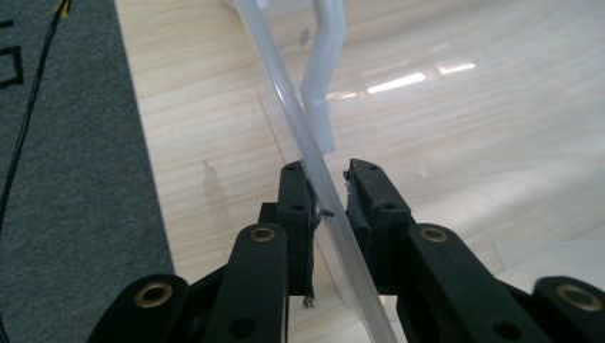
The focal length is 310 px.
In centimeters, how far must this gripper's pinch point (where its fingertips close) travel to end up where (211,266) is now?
9.3

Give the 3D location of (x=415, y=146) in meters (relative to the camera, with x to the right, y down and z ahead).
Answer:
(0.070, -0.016, 0.191)

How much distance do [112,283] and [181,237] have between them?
28.01 inches

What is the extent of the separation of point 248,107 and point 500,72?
16.9 centimetres

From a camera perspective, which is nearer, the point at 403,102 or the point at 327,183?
the point at 327,183

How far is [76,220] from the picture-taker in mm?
754

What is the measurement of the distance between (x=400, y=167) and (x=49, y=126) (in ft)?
3.138

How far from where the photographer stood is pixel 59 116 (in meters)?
0.811

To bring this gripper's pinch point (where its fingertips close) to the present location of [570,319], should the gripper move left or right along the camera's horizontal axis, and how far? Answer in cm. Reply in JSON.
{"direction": "right", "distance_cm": 3.7}

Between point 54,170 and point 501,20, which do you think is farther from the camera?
point 54,170

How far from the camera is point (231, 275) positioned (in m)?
0.061

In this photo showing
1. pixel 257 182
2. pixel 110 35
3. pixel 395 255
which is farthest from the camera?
pixel 110 35

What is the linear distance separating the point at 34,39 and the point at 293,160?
41.83 inches

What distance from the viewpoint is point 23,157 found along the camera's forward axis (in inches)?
30.76

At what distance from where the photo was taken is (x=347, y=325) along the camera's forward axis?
166 millimetres

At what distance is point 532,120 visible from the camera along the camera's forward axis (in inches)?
7.87

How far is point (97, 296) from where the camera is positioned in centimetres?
71.9

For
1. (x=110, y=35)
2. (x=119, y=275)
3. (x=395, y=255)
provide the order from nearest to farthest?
(x=395, y=255), (x=119, y=275), (x=110, y=35)

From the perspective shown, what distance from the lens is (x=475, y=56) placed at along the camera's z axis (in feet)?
0.683

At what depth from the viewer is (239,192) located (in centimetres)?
17.9

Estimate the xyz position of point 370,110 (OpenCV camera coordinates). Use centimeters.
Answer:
(4.3, -3.8, 19.5)

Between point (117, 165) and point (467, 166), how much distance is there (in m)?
0.834

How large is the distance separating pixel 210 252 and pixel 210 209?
24mm

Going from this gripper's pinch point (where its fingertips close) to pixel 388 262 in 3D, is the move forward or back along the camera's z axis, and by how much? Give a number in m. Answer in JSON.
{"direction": "back", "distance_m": 0.032}

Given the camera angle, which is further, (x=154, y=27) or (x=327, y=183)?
(x=154, y=27)

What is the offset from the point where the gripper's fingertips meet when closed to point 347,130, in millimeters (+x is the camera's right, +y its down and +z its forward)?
(18, -33, 78)

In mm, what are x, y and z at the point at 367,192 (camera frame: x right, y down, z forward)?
(19, 6, 89)
